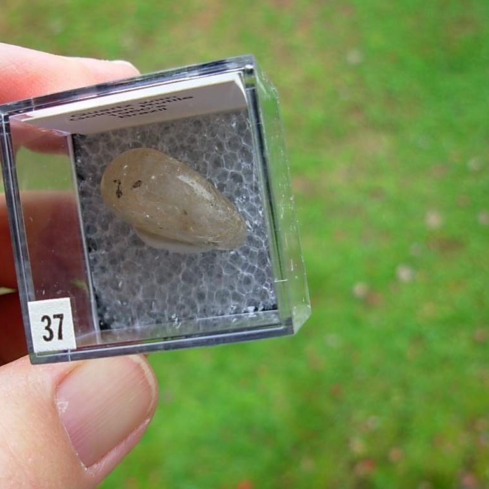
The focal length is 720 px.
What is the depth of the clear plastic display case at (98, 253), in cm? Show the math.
Edges: (11, 239), (293, 195)
True size ≈ 4.1 cm
Size in the image = √((293 − 11)² + (239 − 195)²) = 285 px
Depth = focal length × true size ÷ size in the image = 720 × 4.1 ÷ 285 = 10.4 cm
